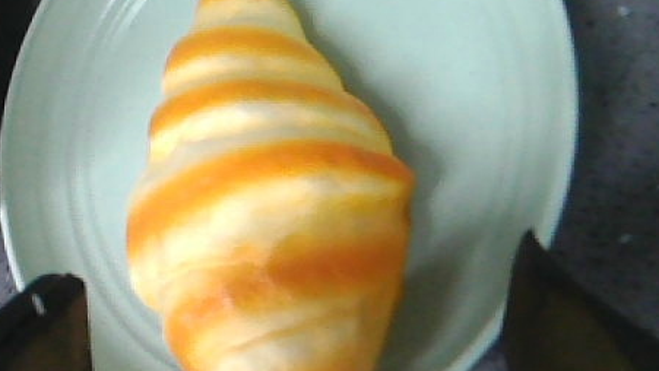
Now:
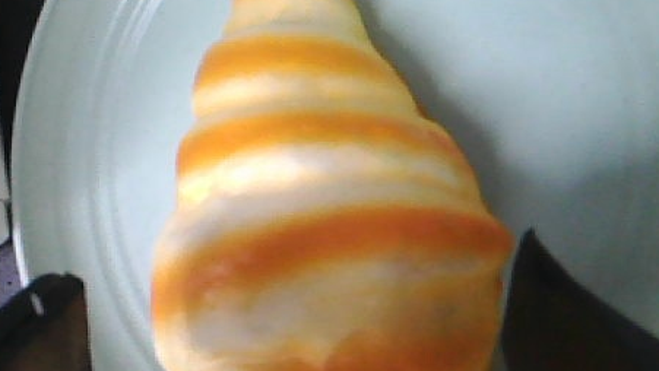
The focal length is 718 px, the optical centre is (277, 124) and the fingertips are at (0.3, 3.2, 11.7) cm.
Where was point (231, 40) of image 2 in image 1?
[195, 32]
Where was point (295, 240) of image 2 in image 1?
[244, 167]
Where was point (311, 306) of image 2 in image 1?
[257, 217]
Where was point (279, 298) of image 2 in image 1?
[232, 213]
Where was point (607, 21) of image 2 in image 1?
[487, 23]
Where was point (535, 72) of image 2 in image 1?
[435, 64]
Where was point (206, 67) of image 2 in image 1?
[175, 54]
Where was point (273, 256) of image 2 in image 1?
[227, 180]
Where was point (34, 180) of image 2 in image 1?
[20, 166]
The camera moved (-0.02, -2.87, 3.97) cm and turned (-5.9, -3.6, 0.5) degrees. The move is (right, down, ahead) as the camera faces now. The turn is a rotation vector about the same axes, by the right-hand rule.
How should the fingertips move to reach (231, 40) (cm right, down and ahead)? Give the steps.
Same point in image 1: (195, 32)
Lens distortion: small
Corrected for the turn = (195, 32) rotated by (5.9, 3.6, -0.5) degrees = (238, -43)
Shift in y = -43 - 40 = -83 px
Pixels from centre = -43 - 124 = -167 px
Depth = (focal length * move down - pixels from centre * move ahead) / shift = (718 * (-2.87) - (-167) * 3.97) / (-83) = (-2060.66 - (-662.99)) / (-83) = -1397.67 / (-83) = 16.8 cm
Right of the camera = (x - centre x) * depth / focal length = (231 - 277) * 16.8 / 718 = -1.1 cm
Down from the camera = (y - centre y) * depth / focal length = (40 - 124) * 16.8 / 718 = -2.0 cm
Offset = (right, down, depth) - fingertips = (-1.1, -2.0, 16.8) - (0.3, 3.2, 11.7) = (-1.4, -5.2, 5.1) cm
Between the fingers? no
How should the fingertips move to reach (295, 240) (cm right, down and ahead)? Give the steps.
Same point in image 1: (244, 167)
Lens distortion: small
Corrected for the turn = (244, 167) rotated by (5.9, 3.6, -0.5) degrees = (289, 93)
Shift in y = 93 - 240 = -147 px
Pixels from centre = 93 - 124 = -31 px
Depth = (focal length * move down - pixels from centre * move ahead) / shift = (718 * (-2.87) - (-31) * 3.97) / (-147) = (-2060.66 - (-123.07)) / (-147) = -1937.59 / (-147) = 13.2 cm
Right of the camera = (x - centre x) * depth / focal length = (295 - 277) * 13.2 / 718 = 0.3 cm
Down from the camera = (y - centre y) * depth / focal length = (240 - 124) * 13.2 / 718 = 2.1 cm
Offset = (right, down, depth) - fingertips = (0.3, 2.1, 13.2) - (0.3, 3.2, 11.7) = (0.0, -1.1, 1.5) cm
Between the fingers? no
